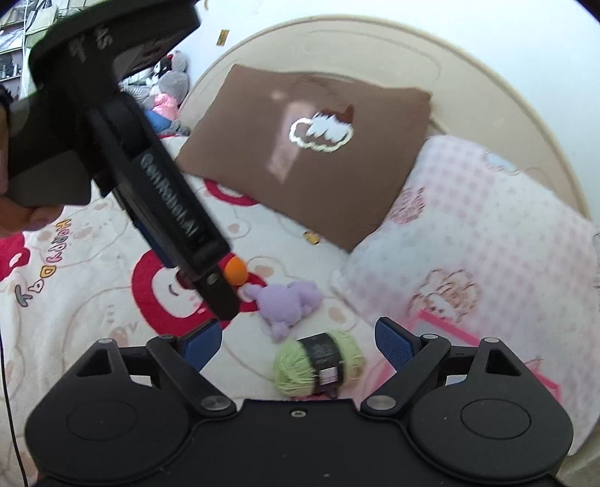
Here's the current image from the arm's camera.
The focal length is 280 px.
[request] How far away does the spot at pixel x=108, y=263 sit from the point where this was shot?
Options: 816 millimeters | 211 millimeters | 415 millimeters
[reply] 415 millimeters
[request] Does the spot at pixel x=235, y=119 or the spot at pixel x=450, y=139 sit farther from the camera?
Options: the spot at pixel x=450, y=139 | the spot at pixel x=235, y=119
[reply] the spot at pixel x=235, y=119
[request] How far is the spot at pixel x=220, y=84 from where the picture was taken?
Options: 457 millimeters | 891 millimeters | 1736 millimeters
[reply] 891 millimeters
